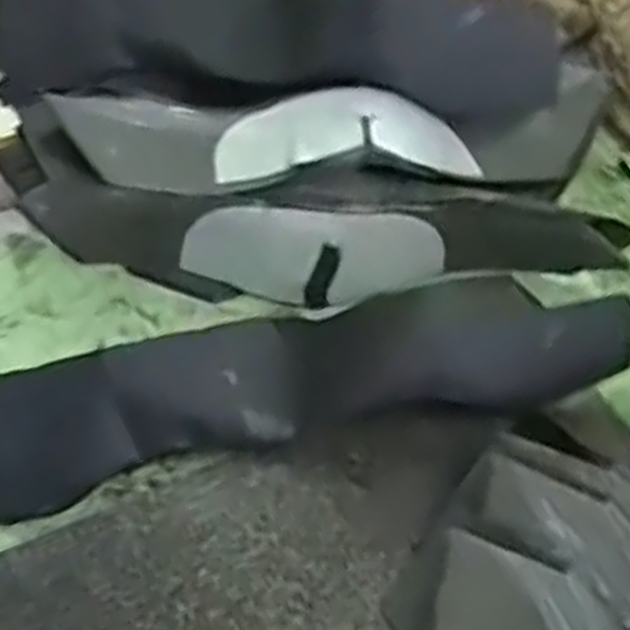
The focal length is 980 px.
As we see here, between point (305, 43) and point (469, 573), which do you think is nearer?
point (469, 573)

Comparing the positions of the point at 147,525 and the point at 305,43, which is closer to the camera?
the point at 147,525

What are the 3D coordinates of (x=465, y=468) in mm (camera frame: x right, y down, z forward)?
(68, 70, 465)

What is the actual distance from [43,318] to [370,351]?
19.8 cm

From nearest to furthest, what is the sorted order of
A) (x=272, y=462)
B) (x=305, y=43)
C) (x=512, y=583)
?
(x=512, y=583), (x=272, y=462), (x=305, y=43)

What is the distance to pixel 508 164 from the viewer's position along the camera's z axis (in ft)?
1.944

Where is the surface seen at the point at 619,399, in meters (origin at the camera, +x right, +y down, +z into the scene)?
(0.164, 0.045, 0.555)

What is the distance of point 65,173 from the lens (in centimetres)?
51.4

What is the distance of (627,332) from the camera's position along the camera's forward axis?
1.535ft

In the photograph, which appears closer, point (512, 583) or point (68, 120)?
point (512, 583)

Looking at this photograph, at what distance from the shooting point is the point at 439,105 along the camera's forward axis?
0.566 meters

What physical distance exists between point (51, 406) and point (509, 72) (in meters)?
0.310

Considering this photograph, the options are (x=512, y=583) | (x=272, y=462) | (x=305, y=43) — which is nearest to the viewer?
(x=512, y=583)

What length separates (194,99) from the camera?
0.551 metres

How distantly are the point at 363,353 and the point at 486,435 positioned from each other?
7.4 centimetres

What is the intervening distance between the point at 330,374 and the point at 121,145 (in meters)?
0.171

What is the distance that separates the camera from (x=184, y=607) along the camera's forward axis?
422mm

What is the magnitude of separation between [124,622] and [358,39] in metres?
0.318

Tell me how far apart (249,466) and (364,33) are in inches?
9.39

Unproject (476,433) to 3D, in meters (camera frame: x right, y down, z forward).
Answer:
(0.075, 0.055, 0.473)

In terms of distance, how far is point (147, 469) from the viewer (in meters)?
0.493

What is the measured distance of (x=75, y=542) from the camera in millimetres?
434

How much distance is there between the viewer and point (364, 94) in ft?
1.812
